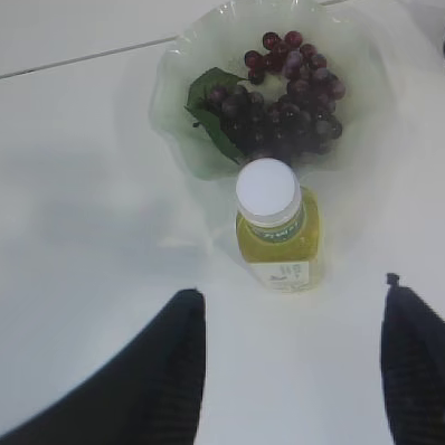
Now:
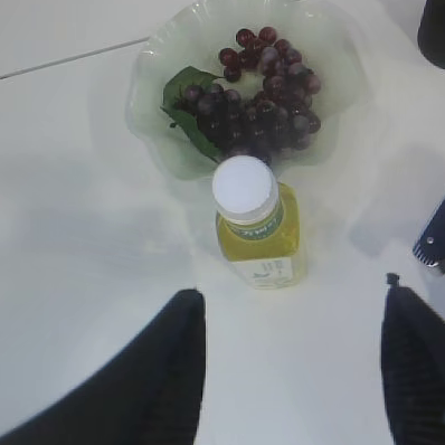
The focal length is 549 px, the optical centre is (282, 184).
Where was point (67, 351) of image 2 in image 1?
[83, 344]
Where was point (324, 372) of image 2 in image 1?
[337, 379]
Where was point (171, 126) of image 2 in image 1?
[194, 126]
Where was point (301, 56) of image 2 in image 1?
[326, 61]
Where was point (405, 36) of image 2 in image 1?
[431, 45]
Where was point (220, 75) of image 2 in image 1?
[245, 77]
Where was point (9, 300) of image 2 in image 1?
[28, 291]
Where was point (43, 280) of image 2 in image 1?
[61, 272]
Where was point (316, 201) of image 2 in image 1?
[336, 207]
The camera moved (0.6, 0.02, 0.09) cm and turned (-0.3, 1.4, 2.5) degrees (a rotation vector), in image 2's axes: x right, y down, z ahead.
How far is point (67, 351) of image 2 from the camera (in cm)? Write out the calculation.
In image 1: (83, 344)
Lens distortion: small
Without the rotation = (83, 344) rotated by (0.3, -1.4, -2.5) degrees = (75, 351)
Disparity in x = 75 - 67 = 8 px, too small to triangulate
Estimated depth ≈ 50.9 cm
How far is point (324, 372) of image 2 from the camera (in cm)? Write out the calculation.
In image 1: (337, 379)
Lens distortion: small
Without the rotation = (337, 379) rotated by (0.3, -1.4, -2.5) degrees = (332, 373)
Disparity in x = 332 - 324 = 8 px, too small to triangulate
Estimated depth ≈ 48.1 cm
